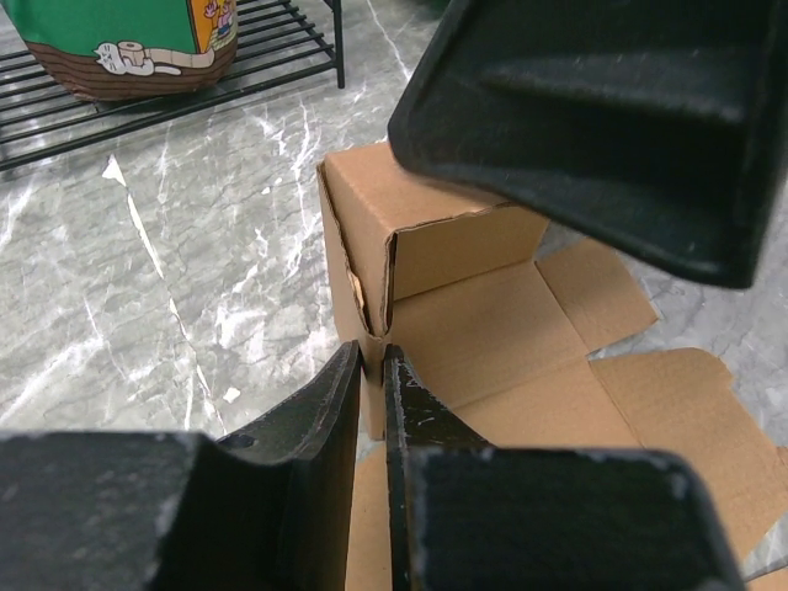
What's the approach distance from the fingertips to the box near x=436, y=276? No need to be exact. 0.08 meters.
What's the approach distance from the fingertips to the black base rail? No need to be exact. 0.18 meters.
Camera view: the box near x=436, y=276 left or right of the gripper? Right.
